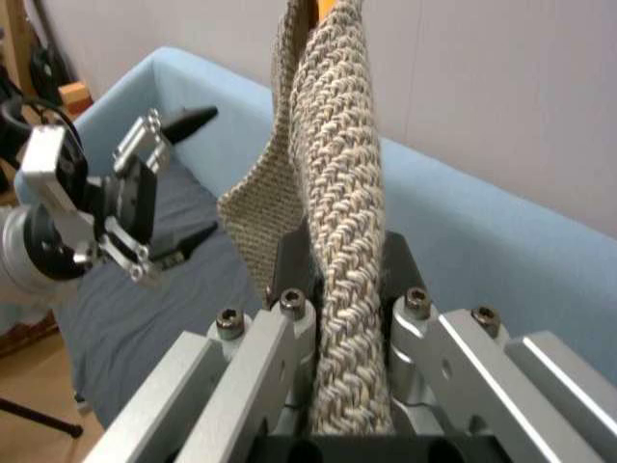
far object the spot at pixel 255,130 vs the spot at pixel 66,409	the spot at pixel 66,409
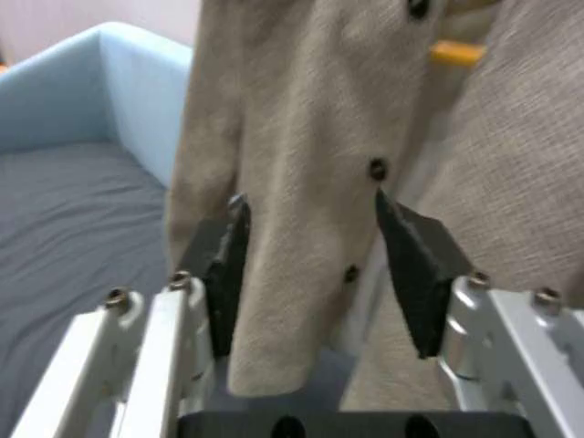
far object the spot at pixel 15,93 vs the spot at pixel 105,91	the spot at pixel 105,91
